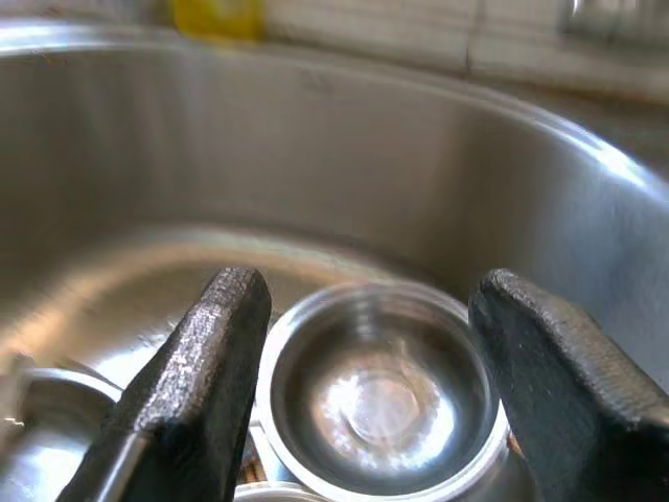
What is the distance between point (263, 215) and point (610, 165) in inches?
11.39

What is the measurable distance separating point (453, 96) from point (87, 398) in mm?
336

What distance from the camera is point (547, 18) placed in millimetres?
328

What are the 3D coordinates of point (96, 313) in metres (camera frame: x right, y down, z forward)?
(-0.203, 0.058, 0.360)

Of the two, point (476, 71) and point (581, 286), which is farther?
point (476, 71)

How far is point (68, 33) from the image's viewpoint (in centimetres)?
31.5

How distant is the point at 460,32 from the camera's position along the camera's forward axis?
346 mm

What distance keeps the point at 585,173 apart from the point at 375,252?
0.642 ft

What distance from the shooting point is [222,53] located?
0.339 meters

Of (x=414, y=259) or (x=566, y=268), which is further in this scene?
(x=414, y=259)

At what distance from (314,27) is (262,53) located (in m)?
0.062

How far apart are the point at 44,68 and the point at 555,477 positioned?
0.372 m

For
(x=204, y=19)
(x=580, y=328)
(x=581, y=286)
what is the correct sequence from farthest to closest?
(x=204, y=19) → (x=581, y=286) → (x=580, y=328)

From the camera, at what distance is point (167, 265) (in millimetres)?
405

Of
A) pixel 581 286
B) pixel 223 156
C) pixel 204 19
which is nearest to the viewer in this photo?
pixel 581 286

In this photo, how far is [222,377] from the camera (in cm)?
6.4

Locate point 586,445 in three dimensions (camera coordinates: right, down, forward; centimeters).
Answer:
(3.6, 2.9, 6.0)

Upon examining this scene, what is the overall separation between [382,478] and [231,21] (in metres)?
0.345

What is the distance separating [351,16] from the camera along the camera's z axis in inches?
14.09

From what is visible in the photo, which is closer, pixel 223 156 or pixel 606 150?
pixel 606 150

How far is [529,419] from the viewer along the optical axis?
0.075m

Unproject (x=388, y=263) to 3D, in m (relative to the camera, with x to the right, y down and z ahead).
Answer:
(0.053, 0.017, 0.407)

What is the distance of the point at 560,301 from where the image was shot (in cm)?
7.7
